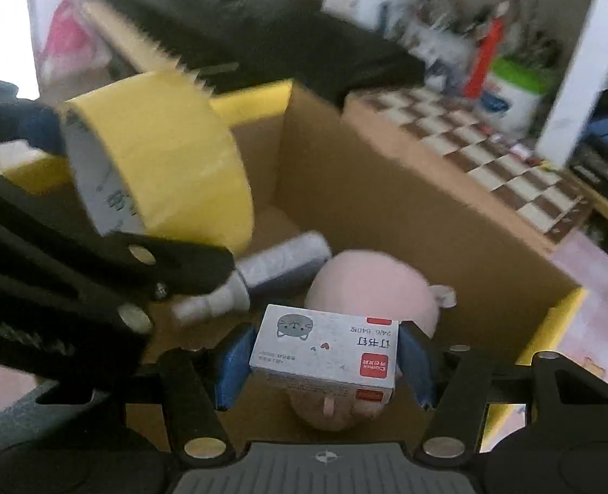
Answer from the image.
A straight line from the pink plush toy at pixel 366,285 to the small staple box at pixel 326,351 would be 9.3cm long.
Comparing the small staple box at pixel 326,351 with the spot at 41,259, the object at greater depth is the small staple box at pixel 326,351.
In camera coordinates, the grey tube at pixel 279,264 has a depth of 27.4cm.
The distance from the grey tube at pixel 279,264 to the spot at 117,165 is 16.7cm.
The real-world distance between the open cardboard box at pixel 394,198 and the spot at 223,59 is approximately 43.2cm.
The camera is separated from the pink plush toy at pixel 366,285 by 21.7cm.
